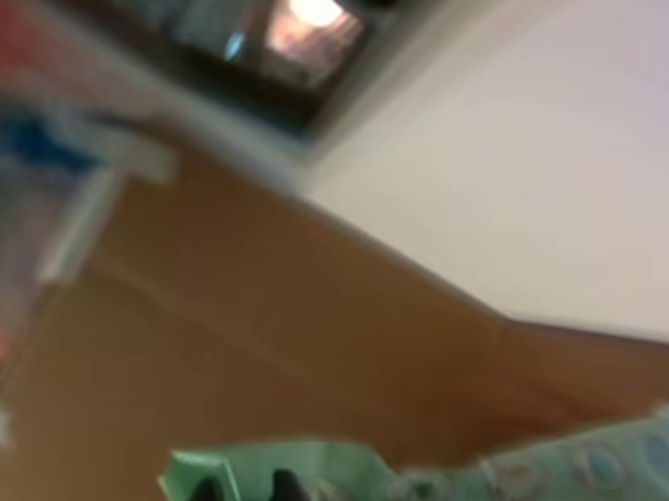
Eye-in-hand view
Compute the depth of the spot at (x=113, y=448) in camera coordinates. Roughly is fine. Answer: 0.88m
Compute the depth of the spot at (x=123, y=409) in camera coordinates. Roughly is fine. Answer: 0.88m
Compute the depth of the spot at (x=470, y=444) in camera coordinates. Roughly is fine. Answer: 0.86m
